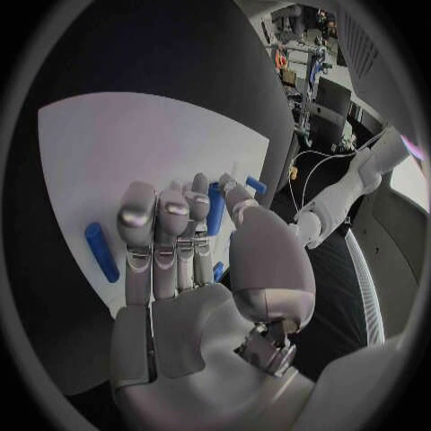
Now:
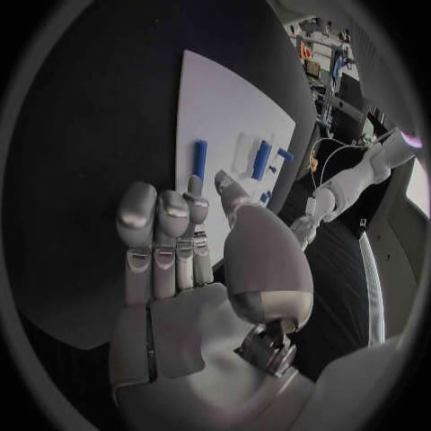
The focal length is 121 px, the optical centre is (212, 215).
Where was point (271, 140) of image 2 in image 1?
[234, 172]
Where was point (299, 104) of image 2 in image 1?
[273, 116]
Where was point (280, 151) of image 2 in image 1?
[249, 180]
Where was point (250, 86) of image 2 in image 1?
[176, 103]
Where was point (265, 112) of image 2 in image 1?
[216, 137]
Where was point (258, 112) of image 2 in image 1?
[201, 141]
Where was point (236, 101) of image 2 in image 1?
[149, 138]
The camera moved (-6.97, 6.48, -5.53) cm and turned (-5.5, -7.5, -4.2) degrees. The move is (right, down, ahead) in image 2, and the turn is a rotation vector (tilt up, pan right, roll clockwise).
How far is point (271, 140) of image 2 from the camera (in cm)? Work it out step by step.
In image 1: (234, 172)
Lens distortion: too large to triangulate
Estimated depth ≈ 23.9 cm
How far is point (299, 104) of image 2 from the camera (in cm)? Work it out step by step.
In image 1: (273, 116)
Lens distortion: too large to triangulate
Estimated depth ≈ 25.2 cm
